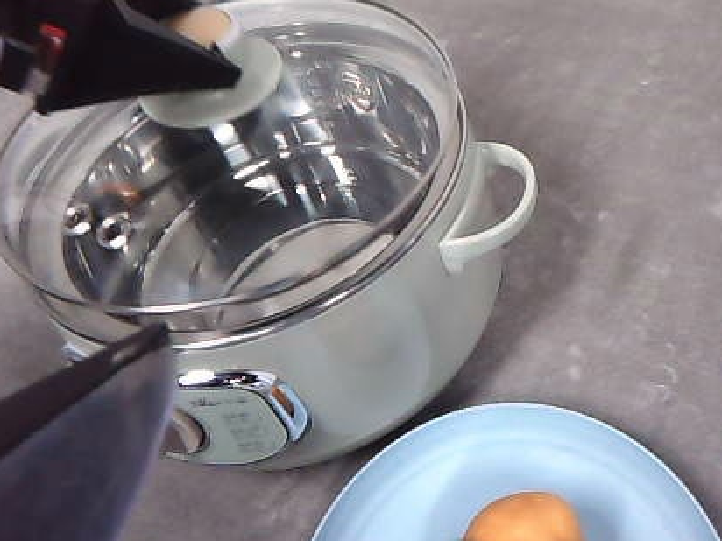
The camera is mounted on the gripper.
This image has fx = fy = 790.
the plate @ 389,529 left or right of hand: Left.
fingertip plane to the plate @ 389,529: 19.4 cm.
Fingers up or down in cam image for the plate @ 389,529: Down.
